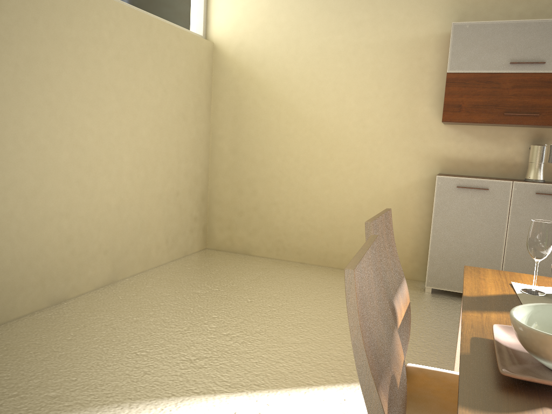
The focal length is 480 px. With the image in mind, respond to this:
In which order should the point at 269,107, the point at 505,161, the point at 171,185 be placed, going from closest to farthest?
the point at 505,161 < the point at 171,185 < the point at 269,107

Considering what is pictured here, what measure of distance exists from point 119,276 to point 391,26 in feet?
10.6

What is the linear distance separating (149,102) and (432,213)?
2.70m

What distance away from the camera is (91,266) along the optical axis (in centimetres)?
366

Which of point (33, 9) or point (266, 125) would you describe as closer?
point (33, 9)

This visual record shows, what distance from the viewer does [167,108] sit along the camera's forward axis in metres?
4.35

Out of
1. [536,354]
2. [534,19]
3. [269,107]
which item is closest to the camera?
[536,354]

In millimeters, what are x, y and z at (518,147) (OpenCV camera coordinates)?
(2050, -499, 4045)

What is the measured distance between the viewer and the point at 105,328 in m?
3.01

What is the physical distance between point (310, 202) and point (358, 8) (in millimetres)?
1874

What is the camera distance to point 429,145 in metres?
4.31

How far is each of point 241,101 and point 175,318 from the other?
2.54 meters

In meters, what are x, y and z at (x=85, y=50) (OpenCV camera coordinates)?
(-1.35, -1.11, 3.39)

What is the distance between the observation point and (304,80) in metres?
4.68

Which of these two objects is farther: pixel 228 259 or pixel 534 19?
pixel 228 259

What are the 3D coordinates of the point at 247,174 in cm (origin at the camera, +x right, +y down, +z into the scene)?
(-30, -34, 501)

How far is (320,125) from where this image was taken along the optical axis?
15.3 ft

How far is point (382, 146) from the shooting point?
4465mm

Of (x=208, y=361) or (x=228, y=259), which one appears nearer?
(x=208, y=361)

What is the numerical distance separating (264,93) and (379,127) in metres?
1.22

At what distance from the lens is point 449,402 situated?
1426 millimetres

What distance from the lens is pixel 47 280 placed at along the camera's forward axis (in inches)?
129

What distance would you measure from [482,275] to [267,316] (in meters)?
1.90
